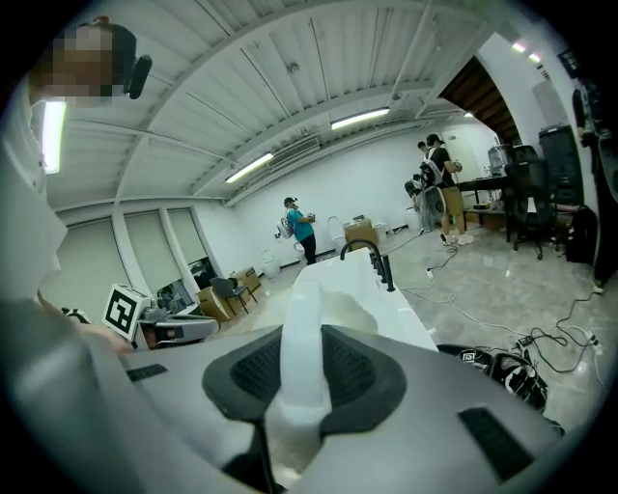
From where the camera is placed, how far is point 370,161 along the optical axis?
3117mm

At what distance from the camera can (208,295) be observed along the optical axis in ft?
7.047

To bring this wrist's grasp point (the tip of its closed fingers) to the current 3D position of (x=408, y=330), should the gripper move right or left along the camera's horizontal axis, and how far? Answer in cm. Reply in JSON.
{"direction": "right", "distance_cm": 34.4}

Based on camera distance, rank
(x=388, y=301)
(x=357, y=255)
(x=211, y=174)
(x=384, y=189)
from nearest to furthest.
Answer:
(x=388, y=301) < (x=357, y=255) < (x=211, y=174) < (x=384, y=189)

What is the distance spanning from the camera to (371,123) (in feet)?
8.734

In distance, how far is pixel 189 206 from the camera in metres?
2.698

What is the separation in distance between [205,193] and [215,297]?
96.21 inches

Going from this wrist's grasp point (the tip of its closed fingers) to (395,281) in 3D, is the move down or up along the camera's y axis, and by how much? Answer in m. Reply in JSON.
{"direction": "down", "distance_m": 0.273}

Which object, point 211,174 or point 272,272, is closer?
point 211,174

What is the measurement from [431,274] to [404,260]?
60.8 cm

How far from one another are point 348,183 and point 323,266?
2.738 meters

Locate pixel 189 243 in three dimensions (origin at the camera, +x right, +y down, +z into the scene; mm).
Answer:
(-2614, -224, 2658)

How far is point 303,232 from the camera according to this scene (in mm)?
2710

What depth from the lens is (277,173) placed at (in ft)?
10.452

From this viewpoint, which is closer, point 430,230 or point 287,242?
point 430,230

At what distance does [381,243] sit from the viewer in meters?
2.978

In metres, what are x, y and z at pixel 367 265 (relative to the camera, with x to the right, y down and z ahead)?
(0.444, 0.093, 1.079)

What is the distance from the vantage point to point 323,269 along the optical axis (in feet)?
5.059

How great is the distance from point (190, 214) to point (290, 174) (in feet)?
8.715

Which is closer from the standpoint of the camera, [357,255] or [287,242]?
[357,255]

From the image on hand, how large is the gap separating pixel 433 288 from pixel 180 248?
389.6 centimetres

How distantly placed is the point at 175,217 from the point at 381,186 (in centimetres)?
478.8

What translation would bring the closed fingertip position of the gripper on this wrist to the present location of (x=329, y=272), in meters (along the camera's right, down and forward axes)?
(0.217, 0.145, 1.407)

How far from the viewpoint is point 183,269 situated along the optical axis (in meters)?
2.296

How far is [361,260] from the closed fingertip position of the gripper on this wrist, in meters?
1.411

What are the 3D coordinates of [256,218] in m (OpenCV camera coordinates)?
(-1.544, -1.021, 4.019)

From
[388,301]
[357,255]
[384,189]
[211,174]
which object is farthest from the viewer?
[384,189]
